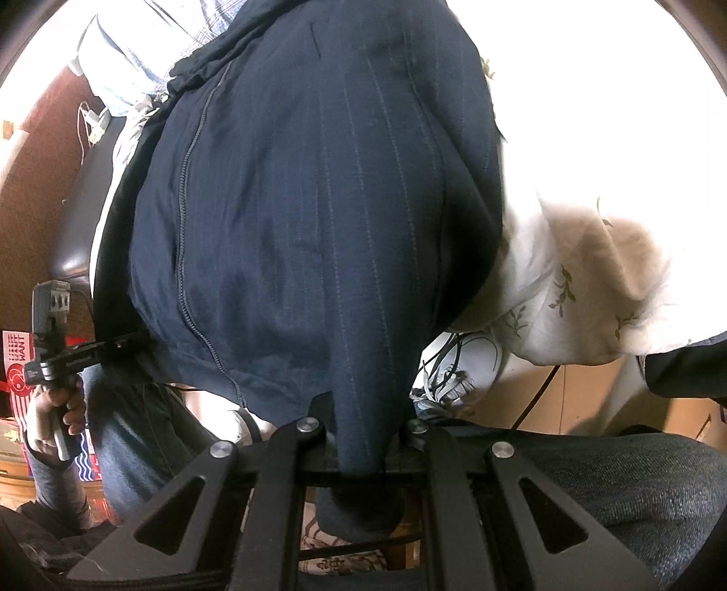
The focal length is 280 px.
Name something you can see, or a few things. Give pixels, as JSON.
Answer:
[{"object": "light blue shirt", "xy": [150, 49]}]

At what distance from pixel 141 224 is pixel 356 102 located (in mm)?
252

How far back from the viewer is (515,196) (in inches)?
3.52

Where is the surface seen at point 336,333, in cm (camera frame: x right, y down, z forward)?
(-0.6, 0.9, 7.4)

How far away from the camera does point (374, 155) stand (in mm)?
69

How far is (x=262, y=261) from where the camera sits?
135 mm

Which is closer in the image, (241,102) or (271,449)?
(271,449)

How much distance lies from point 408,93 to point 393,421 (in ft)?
0.344

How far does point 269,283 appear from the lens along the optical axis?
0.137m

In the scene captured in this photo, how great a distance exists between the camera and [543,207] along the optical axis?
3.33 inches

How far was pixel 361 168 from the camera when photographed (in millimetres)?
69

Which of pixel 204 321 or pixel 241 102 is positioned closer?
pixel 241 102

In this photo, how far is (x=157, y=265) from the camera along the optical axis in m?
0.185

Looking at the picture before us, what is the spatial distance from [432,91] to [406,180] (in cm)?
5.8

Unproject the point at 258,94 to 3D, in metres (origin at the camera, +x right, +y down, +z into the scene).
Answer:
(-0.062, -0.123, 0.127)

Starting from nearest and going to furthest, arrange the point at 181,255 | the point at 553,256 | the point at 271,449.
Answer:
1. the point at 271,449
2. the point at 553,256
3. the point at 181,255

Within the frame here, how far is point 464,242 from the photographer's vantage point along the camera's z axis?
94mm

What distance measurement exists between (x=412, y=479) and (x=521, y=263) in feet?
0.284
